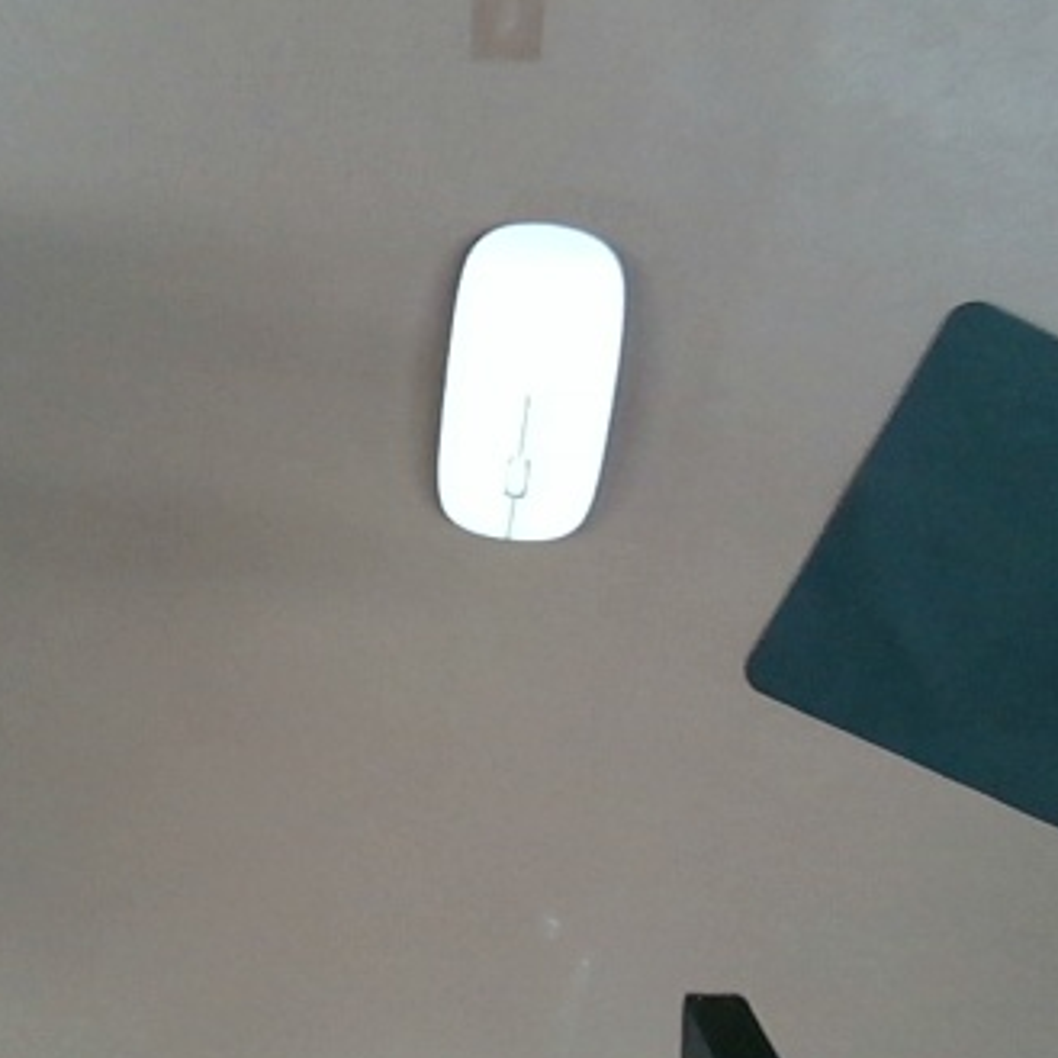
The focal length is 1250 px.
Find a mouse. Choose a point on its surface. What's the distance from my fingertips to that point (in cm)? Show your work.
Where the fingertips would meet: at (320, 1022), depth ≈ 16.4 cm
Mouse: at (535, 342), depth ≈ 43.0 cm
Ahead = object depth - fingertip depth = 43.0 - 16.4 = 26.6 cm
Right of the fingertips ≈ 5.7 cm
Down from the fingertips ≈ -13.4 cm
Total distance = √(ahead² + right² + down²) = √(26.6² + 5.7² + (-13.4)²) = 30.3 cm
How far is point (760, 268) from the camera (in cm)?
43.2
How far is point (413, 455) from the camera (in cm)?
46.1
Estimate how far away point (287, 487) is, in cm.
46.7
